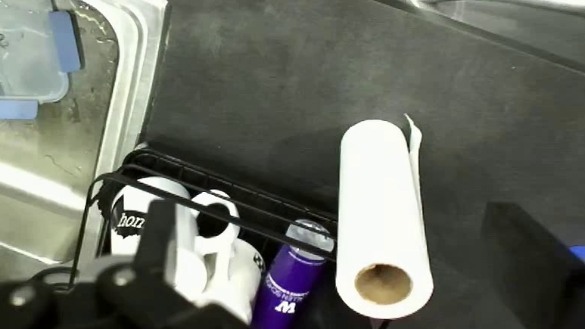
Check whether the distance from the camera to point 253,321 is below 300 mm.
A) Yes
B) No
B
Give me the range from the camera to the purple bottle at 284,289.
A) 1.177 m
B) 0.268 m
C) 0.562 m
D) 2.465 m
C
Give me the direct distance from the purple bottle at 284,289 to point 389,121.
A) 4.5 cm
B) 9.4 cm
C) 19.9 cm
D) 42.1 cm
C
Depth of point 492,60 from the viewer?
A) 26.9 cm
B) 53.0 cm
B
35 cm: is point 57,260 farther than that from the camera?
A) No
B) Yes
B
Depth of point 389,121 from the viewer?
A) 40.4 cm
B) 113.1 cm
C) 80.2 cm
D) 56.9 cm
D
